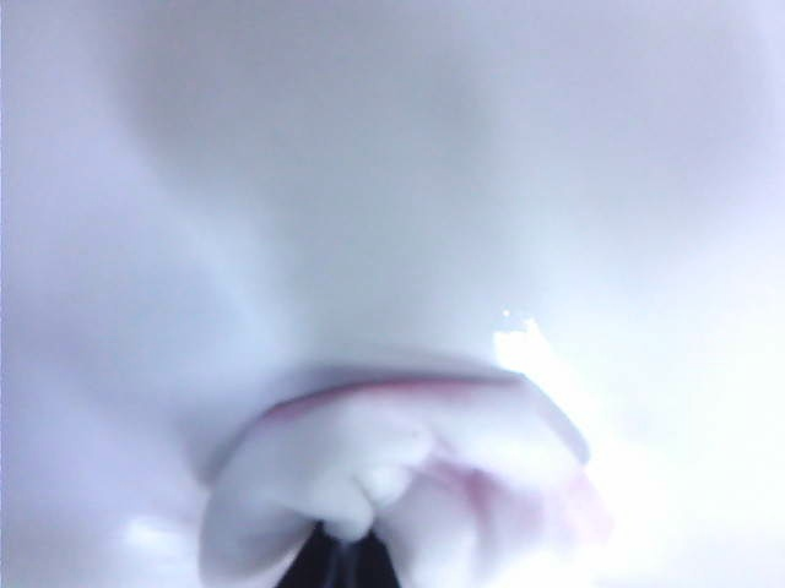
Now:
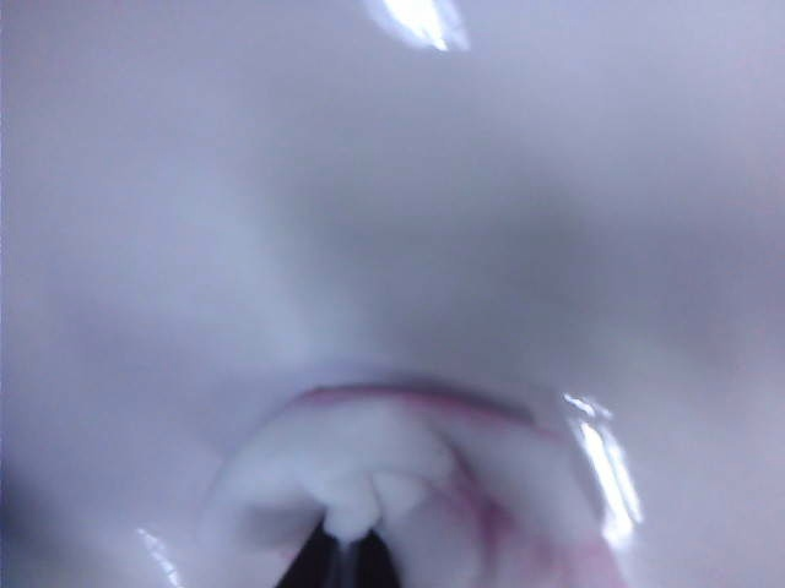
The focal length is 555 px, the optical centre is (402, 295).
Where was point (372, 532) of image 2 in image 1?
on the gripper
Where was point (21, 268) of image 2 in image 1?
out of view
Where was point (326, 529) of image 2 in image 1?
on the gripper
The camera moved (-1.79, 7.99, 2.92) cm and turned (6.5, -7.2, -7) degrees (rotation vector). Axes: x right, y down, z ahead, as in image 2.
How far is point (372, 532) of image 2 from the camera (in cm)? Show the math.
Same point in image 1: it moves with the camera, so can't triangulate
Estimated depth ≈ 8.7 cm
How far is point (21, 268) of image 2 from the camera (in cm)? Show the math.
Same point in image 1: out of view, so can't triangulate
Estimated depth ≈ 9.8 cm
